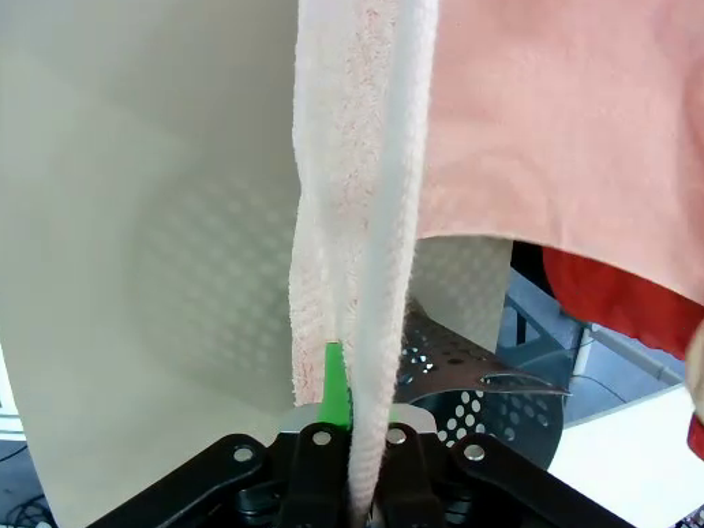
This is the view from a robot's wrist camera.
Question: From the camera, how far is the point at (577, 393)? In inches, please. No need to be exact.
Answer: ~81 inches.

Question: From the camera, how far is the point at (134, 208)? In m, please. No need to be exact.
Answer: ~0.44 meters.

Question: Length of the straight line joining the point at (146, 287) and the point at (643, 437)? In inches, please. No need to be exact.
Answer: ~39 inches.

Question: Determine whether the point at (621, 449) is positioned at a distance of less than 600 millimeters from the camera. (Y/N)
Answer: N.

